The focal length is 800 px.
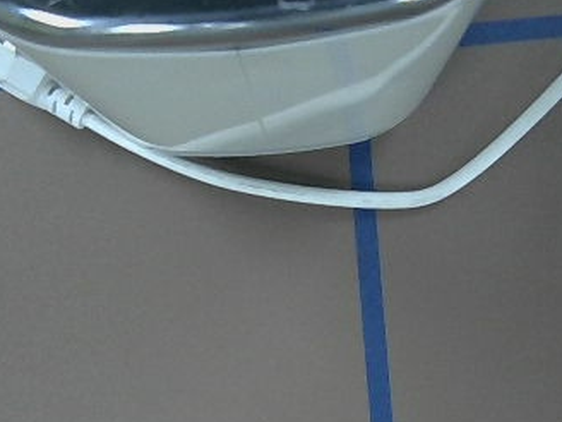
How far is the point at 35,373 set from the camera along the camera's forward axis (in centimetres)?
35.2

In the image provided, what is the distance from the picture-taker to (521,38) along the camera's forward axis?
1.167 ft

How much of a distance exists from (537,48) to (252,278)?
160 millimetres

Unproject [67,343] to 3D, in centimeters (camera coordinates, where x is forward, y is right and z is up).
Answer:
(35.2, -9.5, -5.9)

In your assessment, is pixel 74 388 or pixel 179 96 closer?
pixel 179 96

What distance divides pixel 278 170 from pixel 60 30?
0.180m

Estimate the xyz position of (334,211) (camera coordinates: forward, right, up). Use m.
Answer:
(0.352, 0.024, 0.000)

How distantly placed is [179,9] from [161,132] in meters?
0.108

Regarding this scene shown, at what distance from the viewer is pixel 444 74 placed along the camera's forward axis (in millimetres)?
355

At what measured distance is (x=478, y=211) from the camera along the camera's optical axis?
350 millimetres

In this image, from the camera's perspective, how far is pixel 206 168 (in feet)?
1.139

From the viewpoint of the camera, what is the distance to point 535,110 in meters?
0.346

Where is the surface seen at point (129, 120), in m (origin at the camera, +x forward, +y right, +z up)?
(0.267, -0.050, 0.030)

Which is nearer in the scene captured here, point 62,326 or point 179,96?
point 179,96

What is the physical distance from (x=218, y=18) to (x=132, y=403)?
0.219 m

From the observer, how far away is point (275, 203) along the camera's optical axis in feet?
1.160

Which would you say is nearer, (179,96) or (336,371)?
(179,96)

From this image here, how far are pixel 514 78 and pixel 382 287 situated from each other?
0.354 ft

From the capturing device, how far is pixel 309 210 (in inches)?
13.89

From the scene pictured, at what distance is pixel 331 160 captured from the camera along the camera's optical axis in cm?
35.4

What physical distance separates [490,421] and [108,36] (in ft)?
0.802
